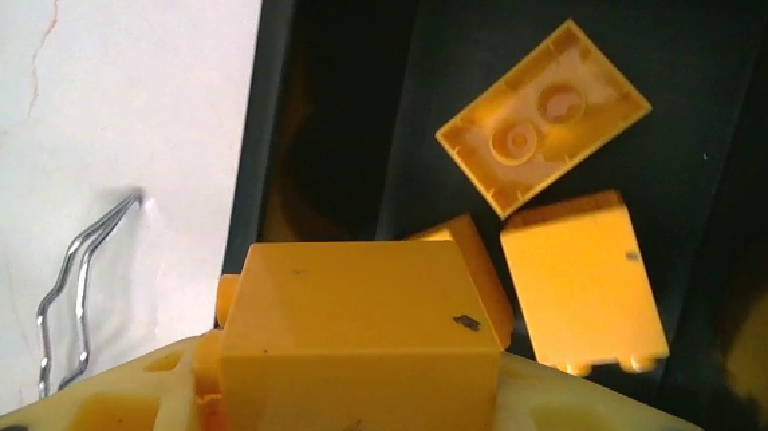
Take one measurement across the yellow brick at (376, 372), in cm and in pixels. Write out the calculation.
True span ≈ 3.4 cm
Opposite edges: (221, 374), (496, 372)
Apparent span = √((496 − 221)² + (374 − 372)²) = 275 px
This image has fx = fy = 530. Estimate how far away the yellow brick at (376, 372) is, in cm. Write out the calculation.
Distance from the camera = focal length × true span / apparent span = 530 × 3.4 / 275 = 6.6 cm
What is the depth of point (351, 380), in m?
0.065
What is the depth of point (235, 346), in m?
0.065
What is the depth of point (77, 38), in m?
0.258
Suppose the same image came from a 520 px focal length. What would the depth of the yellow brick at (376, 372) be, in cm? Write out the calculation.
Distance from the camera = focal length × true span / apparent span = 520 × 3.4 / 275 = 6.4 cm
